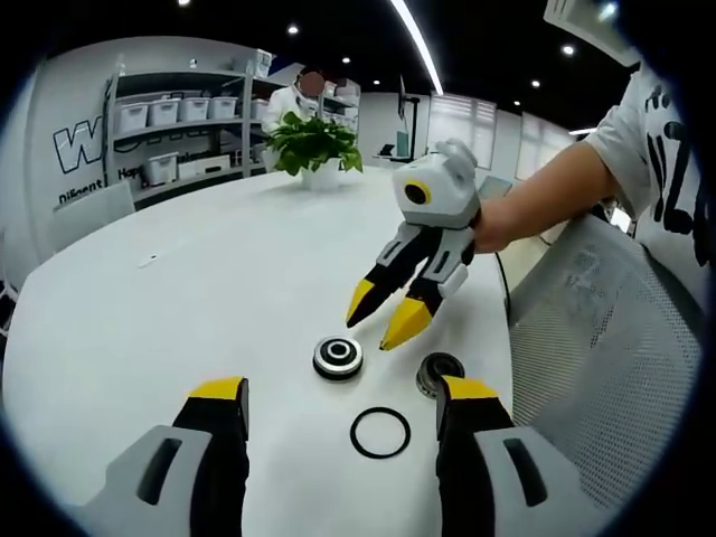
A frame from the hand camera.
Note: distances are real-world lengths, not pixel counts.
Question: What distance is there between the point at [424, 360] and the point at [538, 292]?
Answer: 21.5 centimetres

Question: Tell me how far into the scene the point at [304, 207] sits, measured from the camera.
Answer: 63.3 centimetres

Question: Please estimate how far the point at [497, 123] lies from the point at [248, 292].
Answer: 589.9 centimetres

